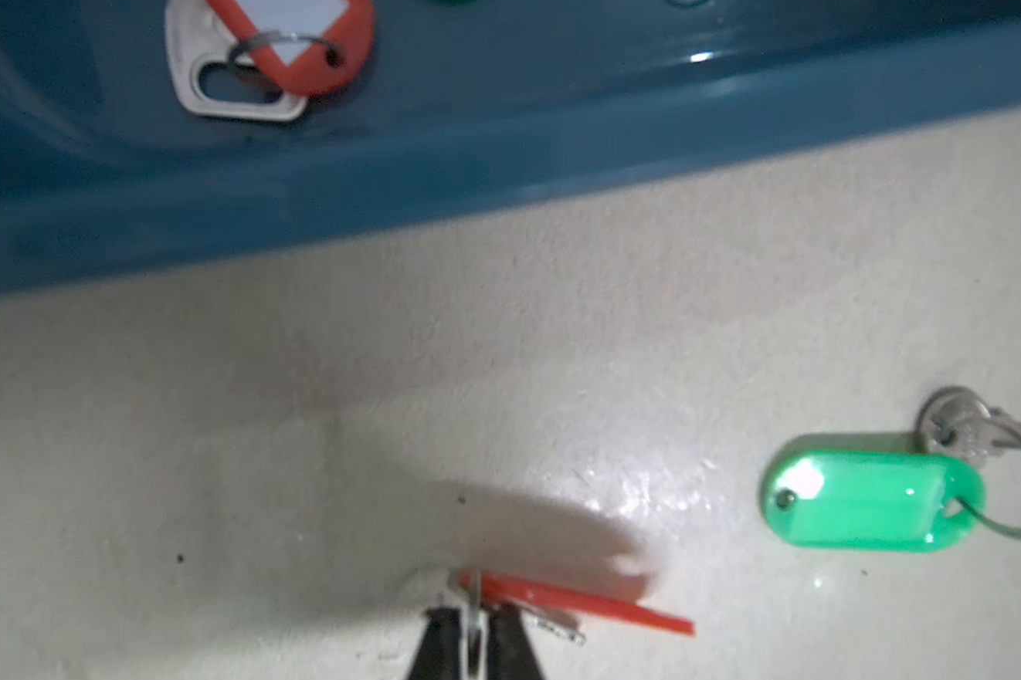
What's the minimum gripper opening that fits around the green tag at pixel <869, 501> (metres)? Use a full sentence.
The span of the green tag at pixel <869, 501> from edge to edge is 0.021 m.
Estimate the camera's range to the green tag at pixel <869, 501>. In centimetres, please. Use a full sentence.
From the lens, the green tag at pixel <869, 501> is about 11.1 cm away.
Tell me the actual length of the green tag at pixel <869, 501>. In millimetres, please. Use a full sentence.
The longest measurement of the green tag at pixel <869, 501> is around 50 mm.
